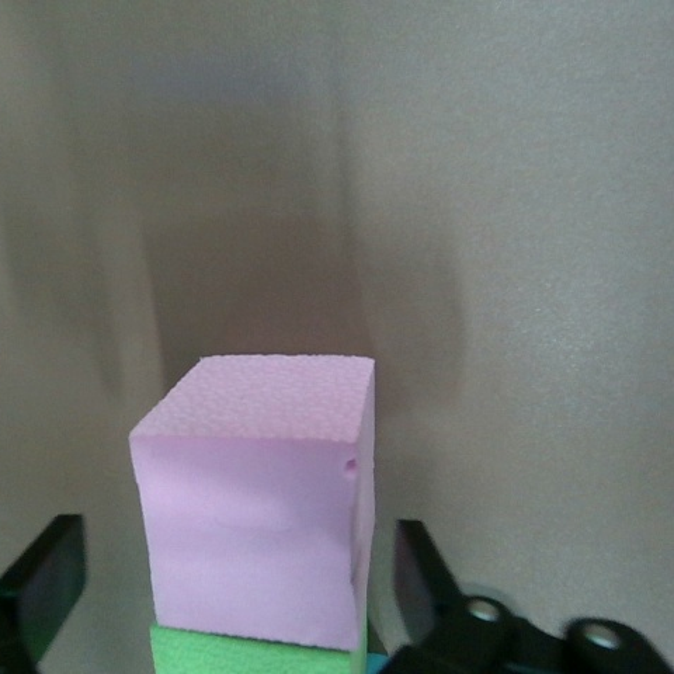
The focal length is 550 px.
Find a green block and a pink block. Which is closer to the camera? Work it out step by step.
Green block: at (181, 652), depth ≈ 15.9 cm
Pink block: at (253, 457), depth ≈ 13.3 cm
Compare the depths: 13.3 < 15.9
Closer: pink block
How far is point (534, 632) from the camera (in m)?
0.106
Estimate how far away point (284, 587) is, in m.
0.142
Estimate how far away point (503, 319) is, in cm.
16.5
